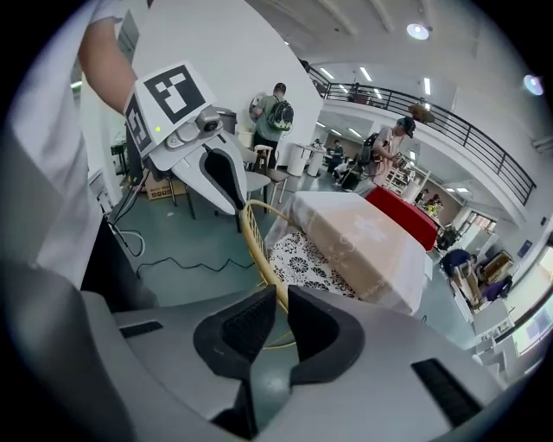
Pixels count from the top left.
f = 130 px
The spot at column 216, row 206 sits 163 mm from the camera.
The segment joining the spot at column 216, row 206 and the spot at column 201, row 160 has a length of 63 mm.
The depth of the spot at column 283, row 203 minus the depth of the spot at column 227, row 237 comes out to 814 mm.
